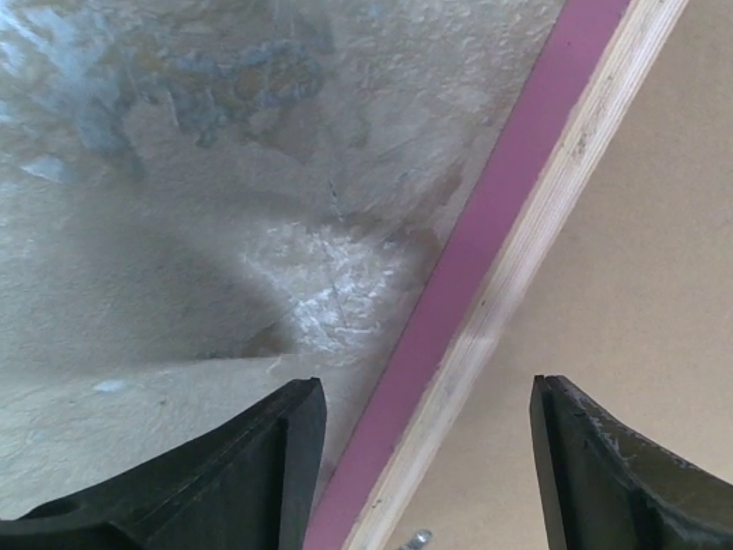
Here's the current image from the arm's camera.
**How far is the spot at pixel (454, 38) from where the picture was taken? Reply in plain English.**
The spot at pixel (454, 38) has a depth from the camera of 133 millimetres.

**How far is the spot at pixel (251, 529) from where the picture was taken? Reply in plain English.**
The spot at pixel (251, 529) has a depth from the camera of 100 millimetres.

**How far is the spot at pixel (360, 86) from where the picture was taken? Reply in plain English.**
The spot at pixel (360, 86) has a depth from the camera of 132 millimetres.

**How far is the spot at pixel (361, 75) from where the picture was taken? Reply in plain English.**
The spot at pixel (361, 75) has a depth from the camera of 131 millimetres.

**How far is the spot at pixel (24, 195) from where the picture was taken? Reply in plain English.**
The spot at pixel (24, 195) has a depth from the camera of 122 millimetres.

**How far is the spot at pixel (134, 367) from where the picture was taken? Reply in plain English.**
The spot at pixel (134, 367) has a depth from the camera of 149 millimetres.

